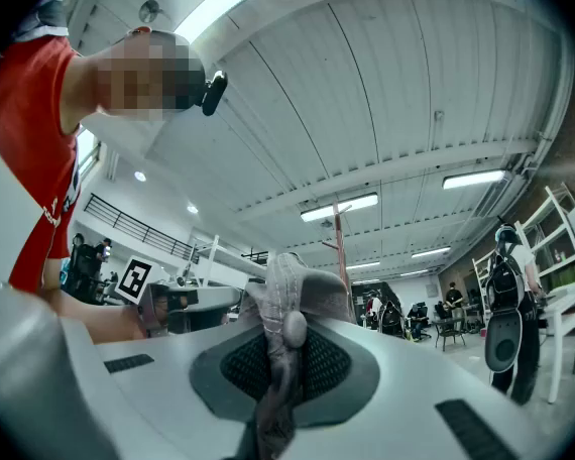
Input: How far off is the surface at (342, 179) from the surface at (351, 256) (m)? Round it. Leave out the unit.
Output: 3.4
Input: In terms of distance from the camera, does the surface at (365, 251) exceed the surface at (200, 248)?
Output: Yes
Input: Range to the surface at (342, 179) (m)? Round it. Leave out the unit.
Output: 2.0
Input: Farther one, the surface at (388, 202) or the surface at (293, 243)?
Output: surface at (293, 243)
